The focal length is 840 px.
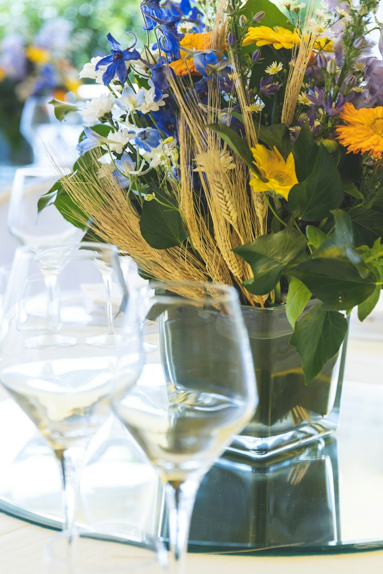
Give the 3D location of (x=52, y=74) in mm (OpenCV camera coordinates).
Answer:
(-486, -743, 2886)

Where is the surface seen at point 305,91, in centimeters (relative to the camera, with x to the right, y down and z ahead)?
(9, -16, 68)

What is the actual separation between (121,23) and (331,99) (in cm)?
757

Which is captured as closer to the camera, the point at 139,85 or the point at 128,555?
the point at 128,555

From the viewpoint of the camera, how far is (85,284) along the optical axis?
77cm

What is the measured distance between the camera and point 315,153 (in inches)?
25.0

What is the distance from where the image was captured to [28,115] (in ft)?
8.79

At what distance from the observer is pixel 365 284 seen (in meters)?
0.63

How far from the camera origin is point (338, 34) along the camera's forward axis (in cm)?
69

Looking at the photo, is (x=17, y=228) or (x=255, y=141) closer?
(x=255, y=141)

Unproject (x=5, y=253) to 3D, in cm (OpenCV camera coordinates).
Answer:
(-45, -8, 203)

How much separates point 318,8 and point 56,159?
0.28 m

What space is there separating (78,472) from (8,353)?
9 cm

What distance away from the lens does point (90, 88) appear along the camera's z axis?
3.56m

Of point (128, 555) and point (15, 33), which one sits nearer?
point (128, 555)

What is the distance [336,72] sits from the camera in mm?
636

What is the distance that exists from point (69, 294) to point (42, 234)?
0.54m

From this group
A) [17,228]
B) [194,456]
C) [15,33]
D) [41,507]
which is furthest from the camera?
[15,33]

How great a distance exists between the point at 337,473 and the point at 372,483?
0.11 feet

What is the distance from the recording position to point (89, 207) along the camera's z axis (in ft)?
2.33

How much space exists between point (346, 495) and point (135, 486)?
17 cm

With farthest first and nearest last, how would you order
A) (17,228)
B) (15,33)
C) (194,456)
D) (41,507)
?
(15,33)
(17,228)
(41,507)
(194,456)

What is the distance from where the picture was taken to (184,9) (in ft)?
2.40
